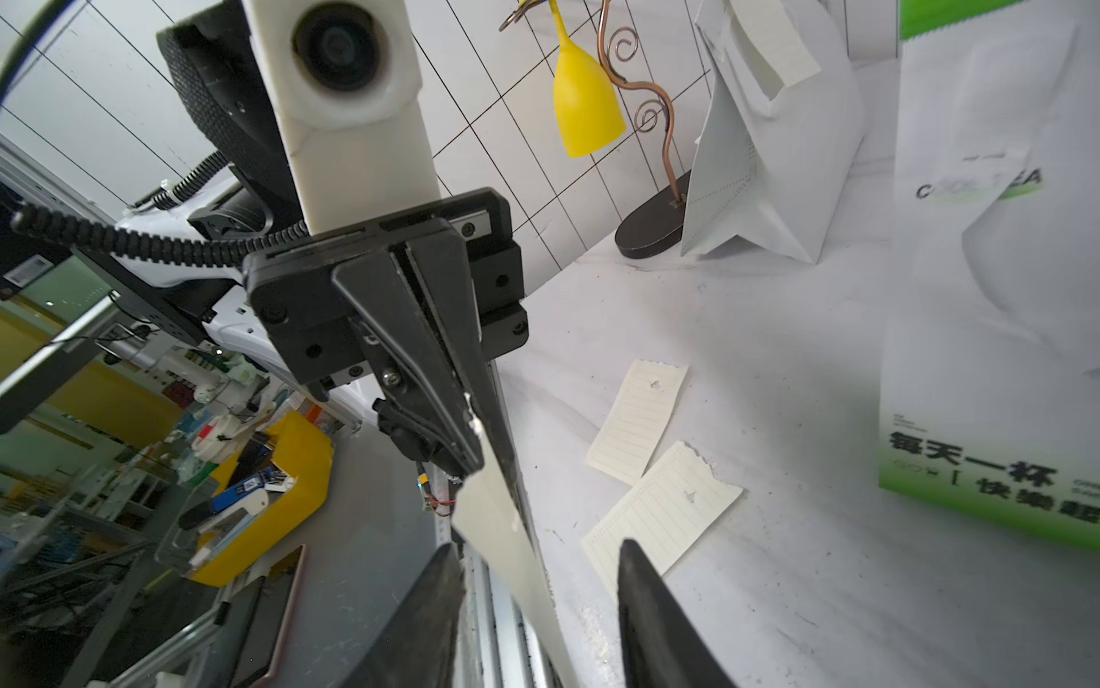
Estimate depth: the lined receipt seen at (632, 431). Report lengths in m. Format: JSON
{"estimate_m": 0.396}
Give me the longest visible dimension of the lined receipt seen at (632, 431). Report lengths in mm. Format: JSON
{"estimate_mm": 127}
